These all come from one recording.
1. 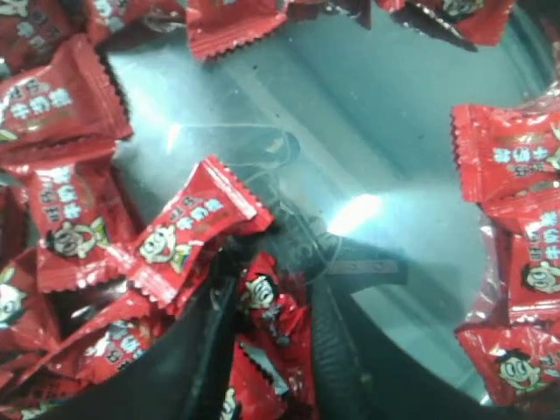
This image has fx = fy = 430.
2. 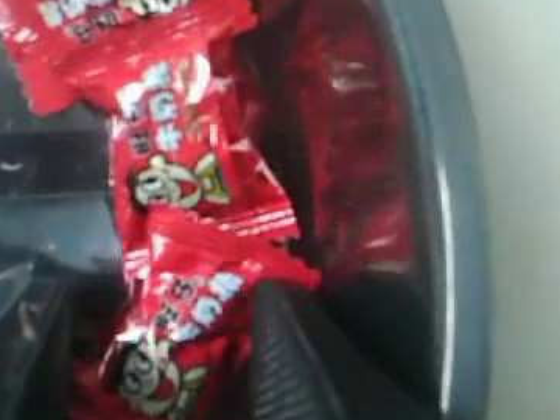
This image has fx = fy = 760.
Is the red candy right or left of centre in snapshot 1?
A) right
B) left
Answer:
A) right
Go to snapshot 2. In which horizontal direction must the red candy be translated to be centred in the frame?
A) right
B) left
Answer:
A) right
